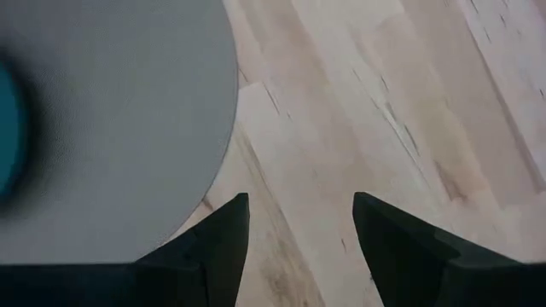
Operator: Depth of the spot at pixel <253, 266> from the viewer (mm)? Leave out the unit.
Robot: 253
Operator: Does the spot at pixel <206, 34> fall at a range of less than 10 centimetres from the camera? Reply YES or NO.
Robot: NO
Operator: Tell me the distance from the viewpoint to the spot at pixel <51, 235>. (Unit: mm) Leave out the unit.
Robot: 263
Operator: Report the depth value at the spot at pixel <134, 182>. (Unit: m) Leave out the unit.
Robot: 0.259
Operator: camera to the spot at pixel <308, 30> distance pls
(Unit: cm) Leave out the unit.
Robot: 25.1
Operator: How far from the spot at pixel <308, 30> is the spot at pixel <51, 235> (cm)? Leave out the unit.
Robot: 31.2
